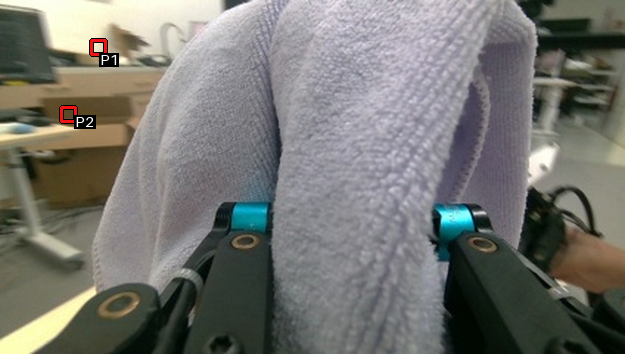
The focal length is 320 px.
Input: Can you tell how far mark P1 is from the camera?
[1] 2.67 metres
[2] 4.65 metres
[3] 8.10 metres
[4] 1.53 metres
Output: [1] 2.67 metres
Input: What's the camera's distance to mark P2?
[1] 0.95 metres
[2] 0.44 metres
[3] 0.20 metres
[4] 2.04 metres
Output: [4] 2.04 metres
